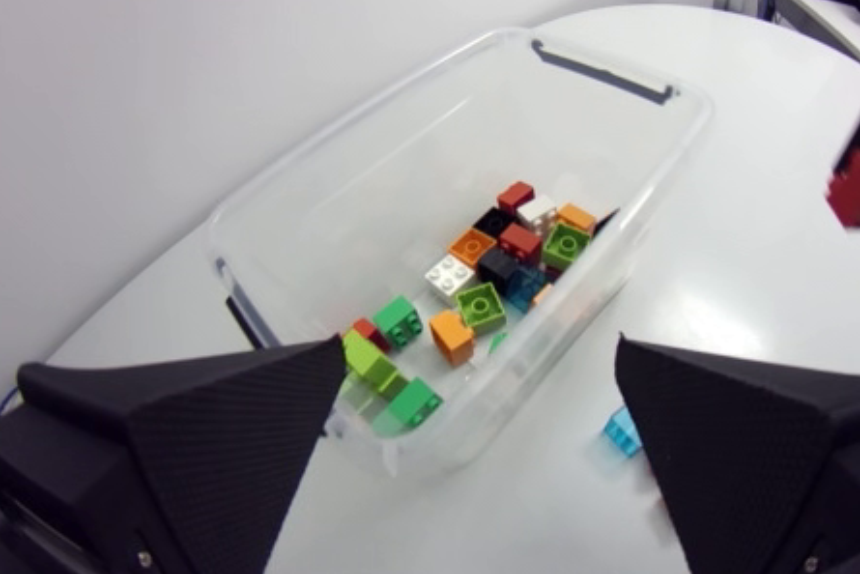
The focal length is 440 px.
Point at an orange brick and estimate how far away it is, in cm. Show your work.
Location: (451, 333)
Opposite edges: (433, 318), (470, 355)
Size in pixels = sqrt((470 - 433)^2 + (355 - 318)^2) = 52 px
Actual size ≈ 3.9 cm
Distance = focal length * actual size / size in pixels = 440 * 3.9 / 52 = 33.0 cm
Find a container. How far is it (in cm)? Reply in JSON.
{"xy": [528, 111], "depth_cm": 36.4}
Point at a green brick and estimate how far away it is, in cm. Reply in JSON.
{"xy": [482, 308], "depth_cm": 35.2}
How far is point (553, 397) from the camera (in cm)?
31.3
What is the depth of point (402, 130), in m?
0.297
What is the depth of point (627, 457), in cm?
27.5
